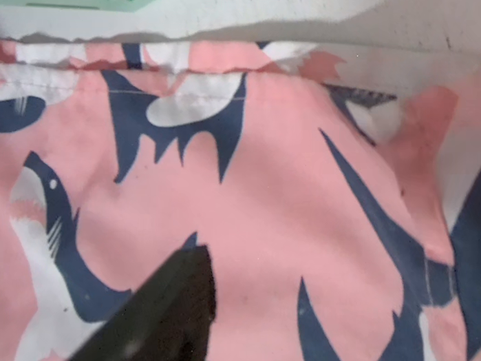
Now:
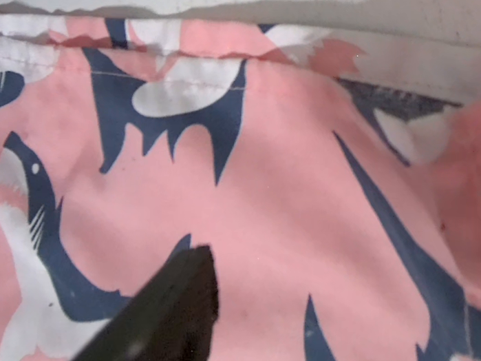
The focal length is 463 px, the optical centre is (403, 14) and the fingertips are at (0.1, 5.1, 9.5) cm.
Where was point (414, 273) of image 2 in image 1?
[387, 243]
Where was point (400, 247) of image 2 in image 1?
[376, 223]
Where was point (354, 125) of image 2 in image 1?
[336, 121]
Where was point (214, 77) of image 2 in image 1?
[218, 90]
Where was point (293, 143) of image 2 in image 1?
[287, 143]
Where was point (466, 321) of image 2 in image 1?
[426, 273]
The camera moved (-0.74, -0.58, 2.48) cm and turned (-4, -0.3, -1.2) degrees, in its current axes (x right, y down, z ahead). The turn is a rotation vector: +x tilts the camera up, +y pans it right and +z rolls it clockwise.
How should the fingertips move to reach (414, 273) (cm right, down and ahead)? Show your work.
Match in image 1: (387, 243)
Lens distortion: small
Without the rotation = (387, 243) rotated by (4, 0.3, 1.2) degrees = (386, 204)
Shift in y = 204 - 273 = -69 px
Pixels from centre = 204 - 14 = 190 px
Depth = (focal length · move down - pixels from centre · move ahead) / shift = (463 · (-0.58) - 190 · 2.48) / (-69) = (-268.54 - 471.2) / (-69) = -739.74 / (-69) = 10.7 cm
Right of the camera ≈ 0.2 cm
Down from the camera ≈ 5.6 cm
From the fingertips = (right, down, depth) - fingertips = (0.2, 5.6, 10.7) - (0.1, 5.1, 9.5) = (0.1, 0.5, 1.2) cm
Is that point where the fingertips would close? maybe
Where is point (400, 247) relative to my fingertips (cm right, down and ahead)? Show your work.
Match in image 1: (376, 223)
Lens distortion: small
Without the rotation = (376, 223) rotated by (4, 0.3, 1.2) degrees = (375, 185)
Shift in y = 185 - 247 = -62 px
Pixels from centre = 185 - 14 = 171 px
Depth = (focal length · move down - pixels from centre · move ahead) / shift = (463 · (-0.58) - 171 · 2.48) / (-62) = (-268.54 - 424.08) / (-62) = -692.62 / (-62) = 11.2 cm
Right of the camera ≈ -0.1 cm
Down from the camera ≈ 5.3 cm
From the fingertips = (right, down, depth) - fingertips = (-0.1, 5.3, 11.2) - (0.1, 5.1, 9.5) = (-0.2, 0.2, 1.7) cm
Is that point where the fingertips would close? maybe
